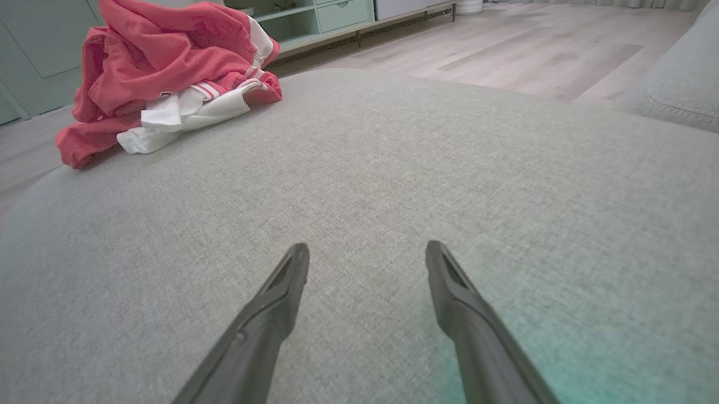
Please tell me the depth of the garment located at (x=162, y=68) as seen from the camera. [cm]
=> 27.7 cm
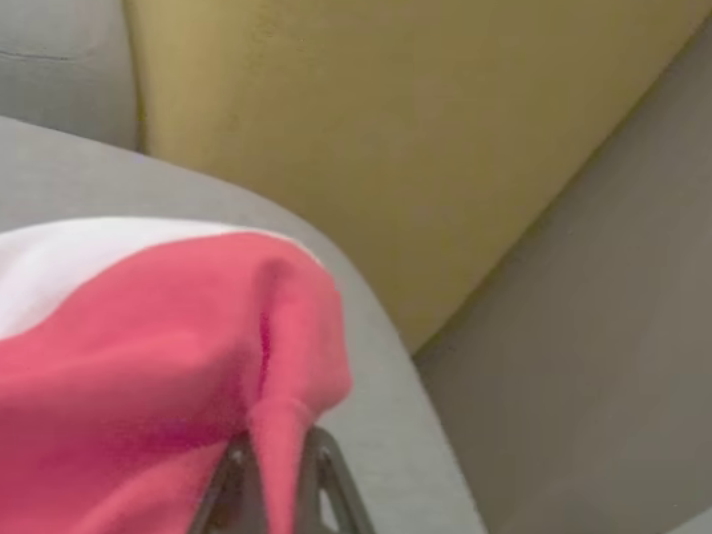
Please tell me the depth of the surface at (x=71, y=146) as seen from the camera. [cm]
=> 32.0 cm
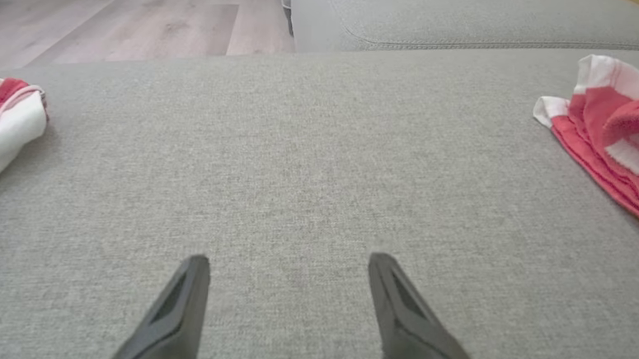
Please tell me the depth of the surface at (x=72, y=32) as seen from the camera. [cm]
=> 177.6 cm
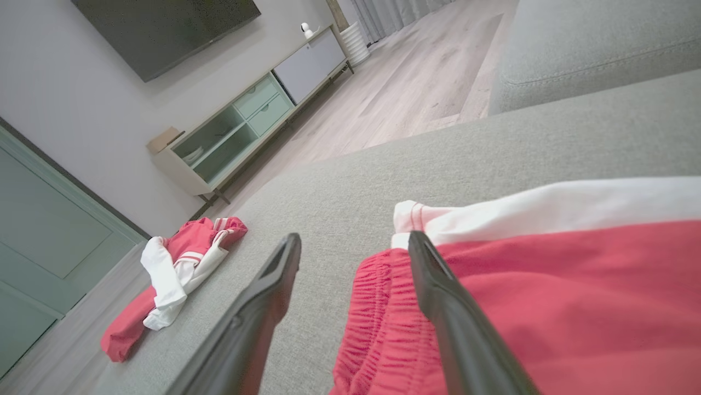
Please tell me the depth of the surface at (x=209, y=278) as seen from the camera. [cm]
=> 33.5 cm
